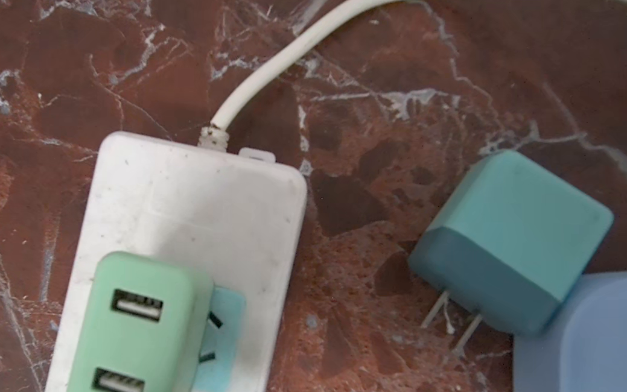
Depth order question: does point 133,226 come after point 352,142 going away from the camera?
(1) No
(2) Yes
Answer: 1
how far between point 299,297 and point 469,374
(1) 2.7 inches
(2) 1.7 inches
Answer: 1
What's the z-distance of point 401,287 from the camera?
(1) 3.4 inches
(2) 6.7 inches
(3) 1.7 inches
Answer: 2
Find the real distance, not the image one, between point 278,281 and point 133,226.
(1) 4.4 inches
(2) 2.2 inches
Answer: 2
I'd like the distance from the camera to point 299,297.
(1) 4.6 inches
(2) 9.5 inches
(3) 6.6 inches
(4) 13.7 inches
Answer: 3
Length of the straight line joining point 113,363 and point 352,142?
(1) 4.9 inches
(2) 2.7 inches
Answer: 1
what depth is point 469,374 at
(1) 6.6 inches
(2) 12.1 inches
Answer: 1
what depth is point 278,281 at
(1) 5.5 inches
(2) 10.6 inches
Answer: 1
